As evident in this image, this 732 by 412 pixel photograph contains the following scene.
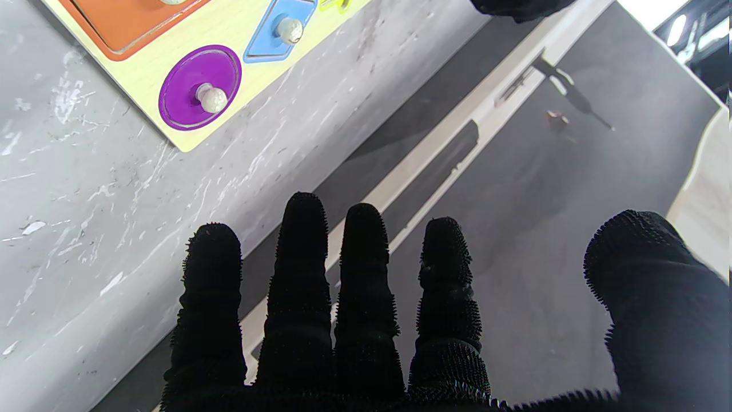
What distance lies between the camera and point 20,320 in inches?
6.72

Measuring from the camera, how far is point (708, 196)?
753 millimetres

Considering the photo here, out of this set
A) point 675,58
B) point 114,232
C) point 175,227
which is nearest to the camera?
point 114,232

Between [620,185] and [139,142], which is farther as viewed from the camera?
[620,185]

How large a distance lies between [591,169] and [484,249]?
0.34m

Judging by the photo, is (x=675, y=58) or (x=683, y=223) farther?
(x=675, y=58)

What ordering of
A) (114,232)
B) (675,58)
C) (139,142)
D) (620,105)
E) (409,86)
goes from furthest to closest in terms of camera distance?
(675,58) > (620,105) > (409,86) > (114,232) > (139,142)

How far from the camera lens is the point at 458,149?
2.032 ft

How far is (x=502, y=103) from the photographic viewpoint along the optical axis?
0.67 m

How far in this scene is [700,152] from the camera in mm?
783

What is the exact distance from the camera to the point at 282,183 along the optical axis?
380 mm

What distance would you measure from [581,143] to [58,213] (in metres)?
0.85

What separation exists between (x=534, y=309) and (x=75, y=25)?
67.9 cm

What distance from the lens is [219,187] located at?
25.6cm

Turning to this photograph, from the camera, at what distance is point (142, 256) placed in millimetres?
231

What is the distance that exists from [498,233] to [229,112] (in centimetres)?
54.3

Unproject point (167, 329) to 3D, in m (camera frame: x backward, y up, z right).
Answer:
(-0.393, -0.152, -0.245)

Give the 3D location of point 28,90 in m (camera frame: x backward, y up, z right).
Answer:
(-0.100, 0.039, -0.109)

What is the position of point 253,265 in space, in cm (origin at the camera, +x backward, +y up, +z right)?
(-46.1, -8.2, -15.9)

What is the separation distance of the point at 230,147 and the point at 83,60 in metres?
0.12

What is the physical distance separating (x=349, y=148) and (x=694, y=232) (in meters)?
0.83

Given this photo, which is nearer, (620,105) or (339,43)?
(339,43)

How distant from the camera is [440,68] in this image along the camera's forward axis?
0.65 metres
